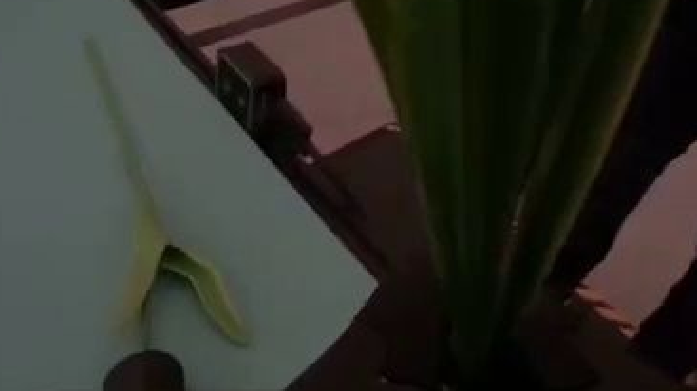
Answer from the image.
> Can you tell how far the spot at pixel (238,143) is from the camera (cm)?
41.8
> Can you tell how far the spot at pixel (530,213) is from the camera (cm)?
8.5
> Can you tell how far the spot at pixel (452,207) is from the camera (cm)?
8.4
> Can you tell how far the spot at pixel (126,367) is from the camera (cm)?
29.3
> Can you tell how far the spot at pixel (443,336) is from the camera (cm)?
7.2
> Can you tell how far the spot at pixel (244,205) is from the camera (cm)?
38.6
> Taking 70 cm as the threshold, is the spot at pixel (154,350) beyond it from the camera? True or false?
false
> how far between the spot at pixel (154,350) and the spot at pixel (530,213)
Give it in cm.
25.7
